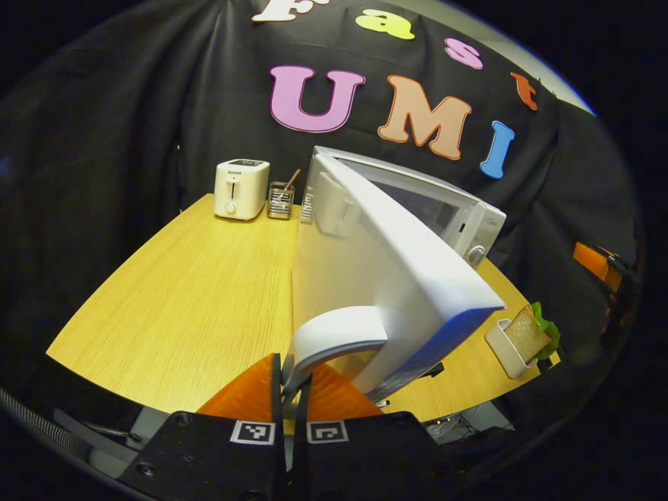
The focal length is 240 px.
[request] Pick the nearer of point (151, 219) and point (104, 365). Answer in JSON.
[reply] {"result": "point (104, 365)"}
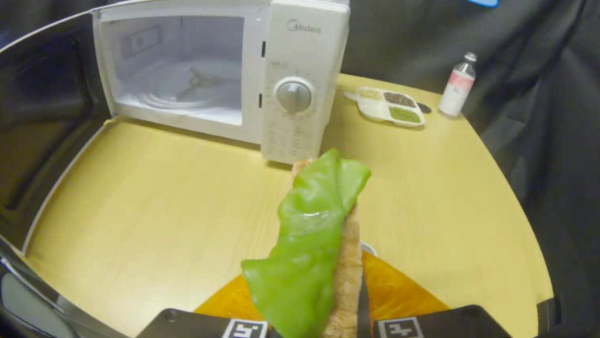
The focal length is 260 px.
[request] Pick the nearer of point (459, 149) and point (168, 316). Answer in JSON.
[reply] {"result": "point (168, 316)"}
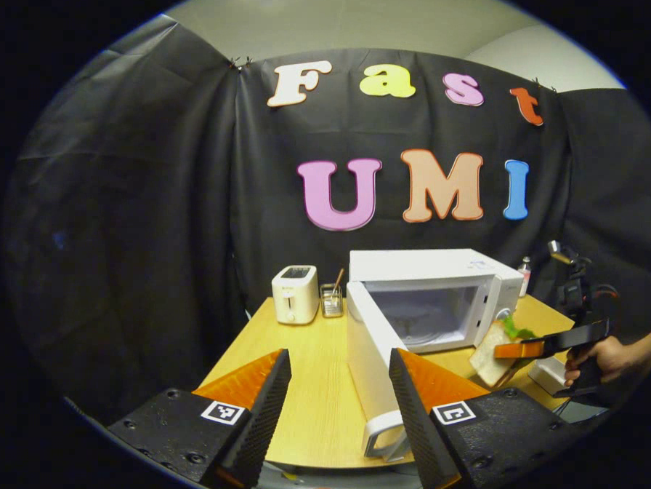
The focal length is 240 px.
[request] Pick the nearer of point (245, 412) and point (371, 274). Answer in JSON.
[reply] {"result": "point (245, 412)"}
